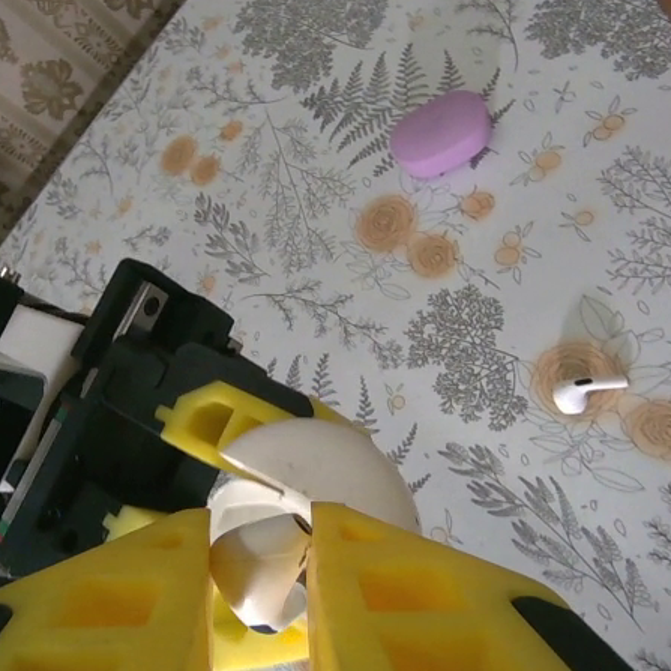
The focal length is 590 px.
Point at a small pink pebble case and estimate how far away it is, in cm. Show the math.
Location: (439, 137)
Opposite edges: (426, 104), (457, 166)
Size in pixels = √((457 − 426)² + (166 − 104)²) = 69 px
Real size ≈ 4.3 cm
Depth = focal length × real size ÷ size in pixels = 590 × 4.3 ÷ 69 = 36.8 cm
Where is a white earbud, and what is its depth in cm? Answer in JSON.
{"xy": [569, 395], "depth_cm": 27.9}
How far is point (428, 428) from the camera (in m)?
0.321
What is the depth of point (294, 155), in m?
0.439
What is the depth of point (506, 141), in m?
0.351
